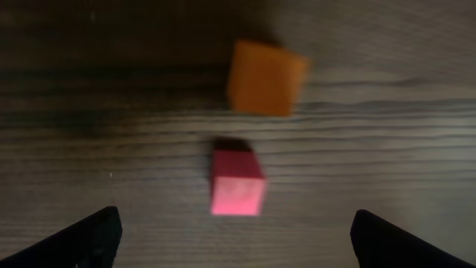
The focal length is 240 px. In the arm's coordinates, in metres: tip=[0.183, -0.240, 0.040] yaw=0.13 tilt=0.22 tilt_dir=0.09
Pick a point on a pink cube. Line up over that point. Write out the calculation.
Pink cube: pixel (237, 186)
Spot straight below the gripper: (224, 180)
Gap right in the image ~ 0.008 m
Gap up in the image ~ -0.004 m
Image right, in the arm's axes = (cos(yaw), sin(yaw)) = (cos(0.13), sin(0.13)) = (0.992, 0.130)
Image up, in the arm's axes = (-sin(yaw), cos(yaw)) = (-0.130, 0.992)
Move = gap right * image right + gap up * image up = 0.008 * (0.992, 0.130) + (-0.004) * (-0.130, 0.992) = (0.008, -0.003) m
New position = tip + move = (0.183, -0.240) + (0.008, -0.003) = (0.191, -0.243) m
Length of the move = sqrt(0.008**2 + (-0.003)**2) = 0.009 m
Already lined up (within 0.02 m)? 0.009 < 0.02, so yes
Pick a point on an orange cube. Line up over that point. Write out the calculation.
Orange cube: pixel (266, 77)
Spot straight below the gripper: (224, 180)
Gap right in the image ~ 0.020 m
Gap up in the image ~ 0.051 m
Image right, in the arm's axes = (cos(yaw), sin(yaw)) = (cos(0.13), sin(0.13)) = (0.992, 0.130)
Image up, in the arm's axes = (-sin(yaw), cos(yaw)) = (-0.130, 0.992)
Move = gap right * image right + gap up * image up = 0.020 * (0.992, 0.130) + 0.051 * (-0.130, 0.992) = (0.013, 0.053) m
New position = tip + move = (0.183, -0.240) + (0.013, 0.053) = (0.196, -0.187) m
Length of the move = sqrt(0.013**2 + 0.053**2) = 0.055 m
Already lined up (within 0.02 m)? 0.055 >= 0.02, so no
